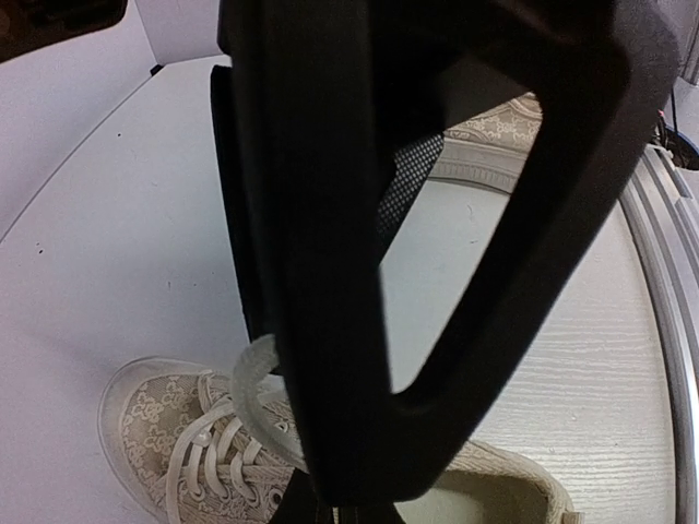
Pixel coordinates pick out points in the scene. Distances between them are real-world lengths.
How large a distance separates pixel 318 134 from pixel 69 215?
0.460 metres

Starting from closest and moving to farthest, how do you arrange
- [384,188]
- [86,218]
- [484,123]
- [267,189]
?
[267,189], [384,188], [484,123], [86,218]

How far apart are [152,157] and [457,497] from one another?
44.8 cm

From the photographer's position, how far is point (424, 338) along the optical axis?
0.224 m

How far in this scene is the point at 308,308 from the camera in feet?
0.109

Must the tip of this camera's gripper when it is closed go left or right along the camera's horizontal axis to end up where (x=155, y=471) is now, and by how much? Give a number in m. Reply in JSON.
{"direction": "left", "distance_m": 0.090}

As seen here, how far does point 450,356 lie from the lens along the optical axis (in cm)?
4.1

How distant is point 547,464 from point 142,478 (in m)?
0.212

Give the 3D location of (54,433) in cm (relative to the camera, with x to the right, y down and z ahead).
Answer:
(-21.4, 13.4, 19.8)

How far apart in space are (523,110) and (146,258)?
1.117 ft

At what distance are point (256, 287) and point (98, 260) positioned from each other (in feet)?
1.003

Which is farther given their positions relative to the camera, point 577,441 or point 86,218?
point 86,218

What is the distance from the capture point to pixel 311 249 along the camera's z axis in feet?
0.104

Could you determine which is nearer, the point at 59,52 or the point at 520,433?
the point at 520,433

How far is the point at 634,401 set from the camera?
0.172 metres

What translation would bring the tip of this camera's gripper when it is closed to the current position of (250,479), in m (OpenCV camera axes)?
(-0.036, 0.037, 0.033)

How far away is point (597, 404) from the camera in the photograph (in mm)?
177

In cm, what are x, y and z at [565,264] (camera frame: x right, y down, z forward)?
(2.7, 0.1, 3.9)

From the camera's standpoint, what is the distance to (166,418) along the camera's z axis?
16.7cm

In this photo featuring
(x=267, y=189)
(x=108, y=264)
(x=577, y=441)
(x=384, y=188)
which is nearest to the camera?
(x=267, y=189)

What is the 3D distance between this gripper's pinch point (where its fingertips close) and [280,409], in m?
0.068

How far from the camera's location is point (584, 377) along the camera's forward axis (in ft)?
0.623

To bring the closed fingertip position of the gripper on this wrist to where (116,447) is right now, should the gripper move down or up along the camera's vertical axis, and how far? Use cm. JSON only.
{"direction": "down", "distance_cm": 4.5}

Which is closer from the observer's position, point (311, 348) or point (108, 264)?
point (311, 348)

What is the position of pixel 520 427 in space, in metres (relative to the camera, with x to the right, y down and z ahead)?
(0.103, 0.098, 0.180)

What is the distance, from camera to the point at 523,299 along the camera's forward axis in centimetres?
3.9

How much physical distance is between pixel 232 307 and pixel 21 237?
0.349 meters
